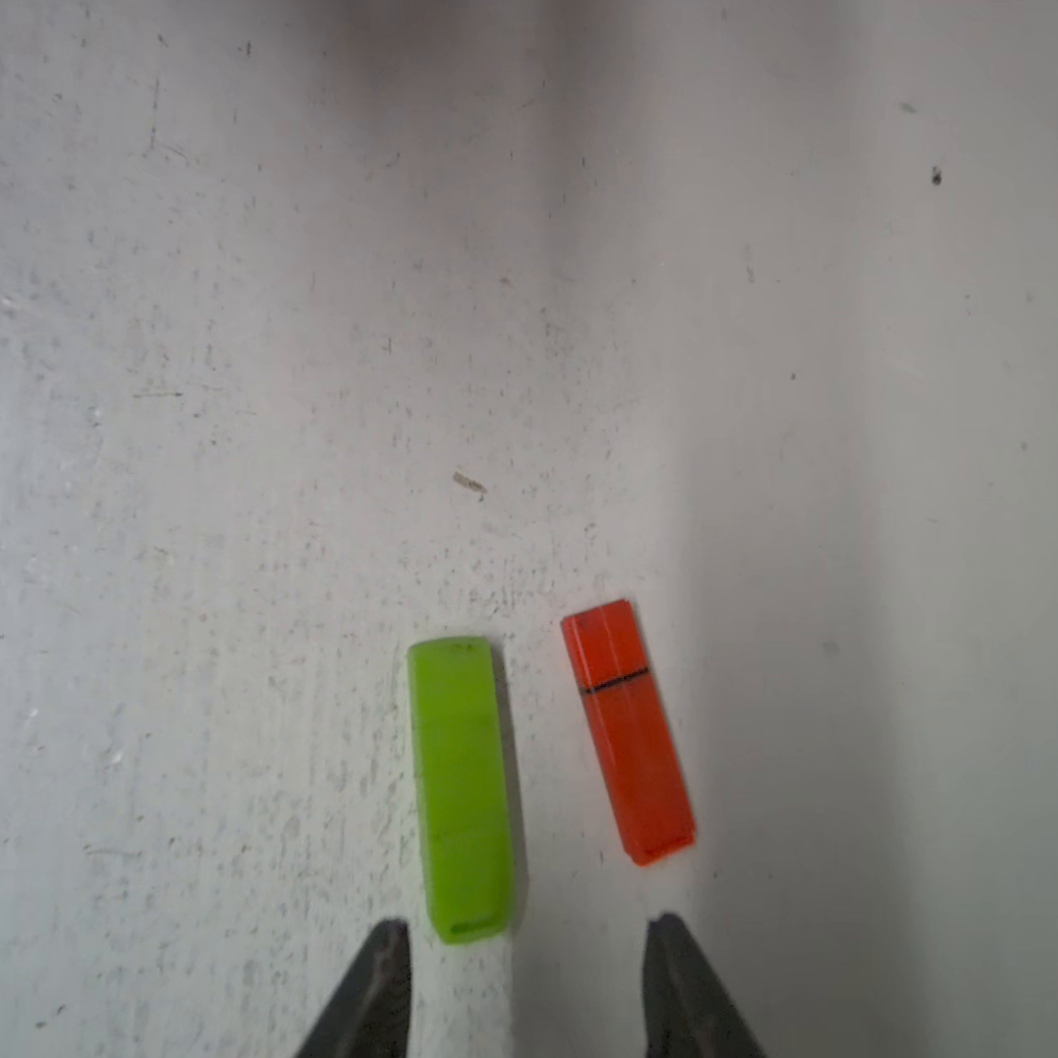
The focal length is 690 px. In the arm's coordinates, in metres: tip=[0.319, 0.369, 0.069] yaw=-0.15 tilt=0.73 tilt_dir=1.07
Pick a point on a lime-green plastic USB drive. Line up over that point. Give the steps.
Lime-green plastic USB drive: pixel (465, 793)
Going straight down, the gripper lands at: (460, 877)
Offset right in the image ≈ 0.001 m
Offset up in the image ≈ 0.016 m
Image right, in the arm's axes = (cos(yaw), sin(yaw)) = (cos(-0.15), sin(-0.15)) = (0.989, -0.149)
Image up, in the arm's axes = (-sin(yaw), cos(yaw)) = (0.149, 0.989)
Move = offset right × image right + offset up × image up = 0.001 × (0.989, -0.149) + 0.016 × (0.149, 0.989) = (0.003, 0.016) m
Target = tip + move = (0.319, 0.369) + (0.003, 0.016) = (0.322, 0.385) m
Distance to move = √(0.003² + 0.016²) = 0.016 m
Lined up already (within 0.02 m)? 0.016 < 0.02, so yes
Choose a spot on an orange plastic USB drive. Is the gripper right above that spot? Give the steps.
Orange plastic USB drive: pixel (626, 735)
Going straight down, the gripper lands at: (460, 877)
Offset right in the image ≈ 0.038 m
Offset up in the image ≈ 0.027 m
Image right, in the arm's axes = (cos(yaw), sin(yaw)) = (cos(-0.15), sin(-0.15)) = (0.989, -0.149)
Image up, in the arm's axes = (-sin(yaw), cos(yaw)) = (0.149, 0.989)
Move = offset right × image right + offset up × image up = 0.038 × (0.989, -0.149) + 0.027 × (0.149, 0.989) = (0.042, 0.021) m
Target = tip + move = (0.319, 0.369) + (0.042, 0.021) = (0.361, 0.390) m
Distance to move = √(0.042² + 0.021²) = 0.047 m
Lined up (within 0.02 m)? 0.047 ≥ 0.02, so no
